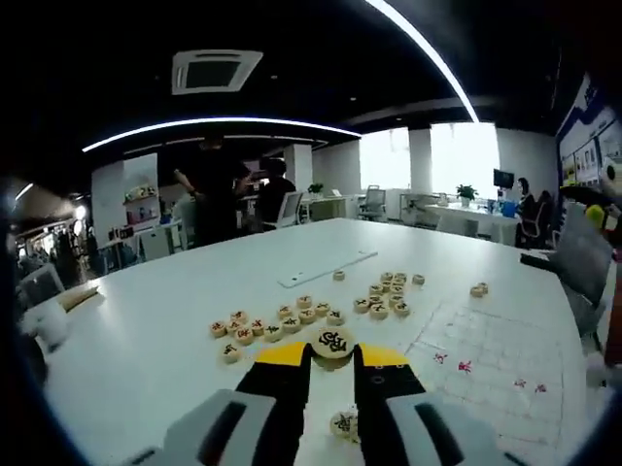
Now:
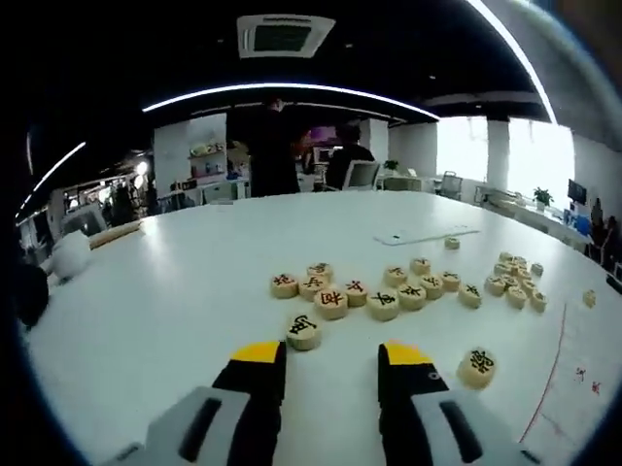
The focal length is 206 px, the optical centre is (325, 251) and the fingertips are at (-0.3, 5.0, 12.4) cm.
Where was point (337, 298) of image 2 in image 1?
[246, 333]
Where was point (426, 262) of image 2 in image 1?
[307, 299]
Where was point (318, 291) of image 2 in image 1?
[236, 330]
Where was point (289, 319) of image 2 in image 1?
[223, 348]
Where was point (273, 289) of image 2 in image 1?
[212, 333]
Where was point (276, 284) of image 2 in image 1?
[213, 330]
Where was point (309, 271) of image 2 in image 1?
[231, 318]
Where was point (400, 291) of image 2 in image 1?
[283, 323]
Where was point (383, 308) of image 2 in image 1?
[271, 335]
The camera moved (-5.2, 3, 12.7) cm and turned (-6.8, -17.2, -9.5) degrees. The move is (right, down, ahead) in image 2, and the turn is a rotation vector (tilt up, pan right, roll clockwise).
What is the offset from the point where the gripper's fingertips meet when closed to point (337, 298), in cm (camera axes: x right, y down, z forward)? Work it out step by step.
Same point in image 1: (246, 333)
Lens distortion: too large to triangulate
Depth by eye ≈ 16.1 cm
Right of the camera = (x - centre x) * depth / focal length = (337 - 325) * 16.1 / 206 = 0.9 cm
Down from the camera = (y - centre y) * depth / focal length = (298 - 251) * 16.1 / 206 = 3.7 cm
Offset = (right, down, depth) - fingertips = (0.9, 3.7, 16.1) - (-0.3, 5.0, 12.4) = (1.2, -1.3, 3.7) cm
Is that point where the fingertips would close? no
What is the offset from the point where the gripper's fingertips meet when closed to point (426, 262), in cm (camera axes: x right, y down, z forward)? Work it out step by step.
Same point in image 1: (307, 299)
Lens distortion: too large to triangulate
Depth by eye ≈ 21.7 cm
Right of the camera ≈ 11.6 cm
Down from the camera ≈ 1.2 cm
Offset = (right, down, depth) - fingertips = (11.6, 1.2, 21.7) - (-0.3, 5.0, 12.4) = (11.9, -3.8, 9.3) cm
Is that point where the fingertips would close? no
